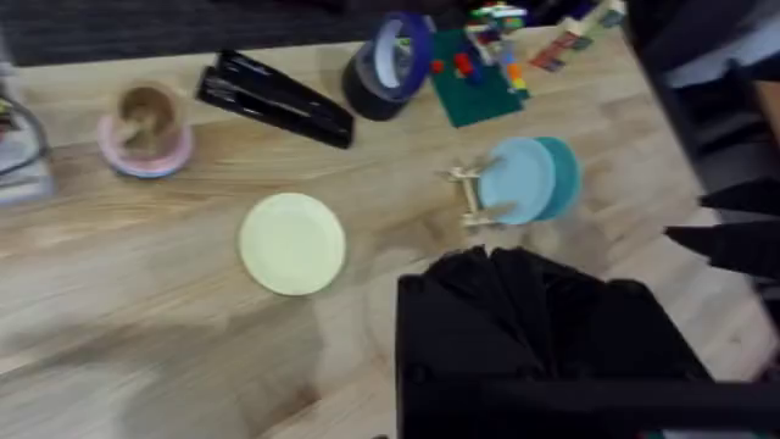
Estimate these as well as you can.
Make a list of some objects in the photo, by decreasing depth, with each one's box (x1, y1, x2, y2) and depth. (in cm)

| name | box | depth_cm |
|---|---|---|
| light blue plate | [535, 137, 581, 221] | 57.3 |
| light blue plate | [478, 138, 556, 224] | 56.7 |
| tape roll | [342, 12, 433, 121] | 55.6 |
| cream plate | [239, 193, 346, 295] | 48.3 |
| black stapler | [196, 50, 353, 149] | 47.3 |
| pink bowl | [98, 116, 194, 178] | 44.8 |
| brown cup | [112, 80, 184, 160] | 39.7 |

